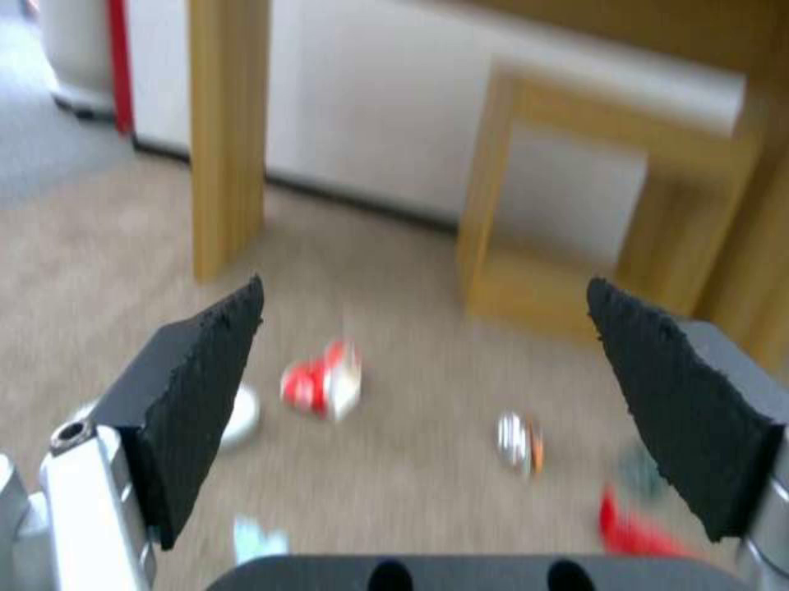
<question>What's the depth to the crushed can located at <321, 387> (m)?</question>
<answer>roughly 0.680 m</answer>
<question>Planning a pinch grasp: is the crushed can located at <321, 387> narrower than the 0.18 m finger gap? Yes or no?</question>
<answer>yes</answer>
